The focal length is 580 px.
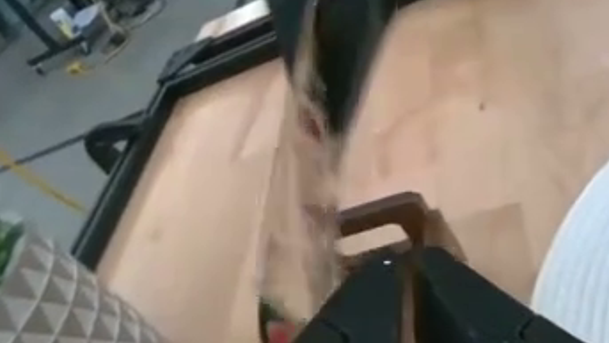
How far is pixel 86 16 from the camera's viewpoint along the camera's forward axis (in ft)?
13.496

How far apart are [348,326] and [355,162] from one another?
0.337 meters

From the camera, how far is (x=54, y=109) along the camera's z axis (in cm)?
362.1

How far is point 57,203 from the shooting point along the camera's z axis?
2.665 m

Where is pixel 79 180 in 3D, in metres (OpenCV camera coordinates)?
(-1.030, 0.040, 2.719)

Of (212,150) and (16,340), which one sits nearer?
(16,340)

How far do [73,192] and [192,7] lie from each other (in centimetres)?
156.6

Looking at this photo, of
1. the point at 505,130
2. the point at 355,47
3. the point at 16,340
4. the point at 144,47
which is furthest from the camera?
the point at 144,47

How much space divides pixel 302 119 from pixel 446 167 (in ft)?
0.741

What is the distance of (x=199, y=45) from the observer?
0.670 m

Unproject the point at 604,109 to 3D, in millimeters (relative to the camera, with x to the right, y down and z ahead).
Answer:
(175, -36, 322)

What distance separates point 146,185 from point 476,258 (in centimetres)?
34.1

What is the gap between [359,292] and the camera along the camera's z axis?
0.271 ft

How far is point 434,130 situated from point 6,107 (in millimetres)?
4401

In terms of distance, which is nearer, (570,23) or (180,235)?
(570,23)

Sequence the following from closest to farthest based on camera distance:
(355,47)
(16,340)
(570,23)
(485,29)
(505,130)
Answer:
(355,47) → (16,340) → (505,130) → (570,23) → (485,29)

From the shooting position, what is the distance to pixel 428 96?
1.367 feet

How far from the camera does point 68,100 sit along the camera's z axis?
362.5cm

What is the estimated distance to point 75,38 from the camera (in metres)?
4.052

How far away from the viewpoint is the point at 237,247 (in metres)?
0.410

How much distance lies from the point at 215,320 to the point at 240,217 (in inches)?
3.45

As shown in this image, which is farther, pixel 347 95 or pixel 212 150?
pixel 212 150

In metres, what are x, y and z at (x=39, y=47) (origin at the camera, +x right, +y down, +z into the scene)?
(-2.024, -0.957, 4.539)
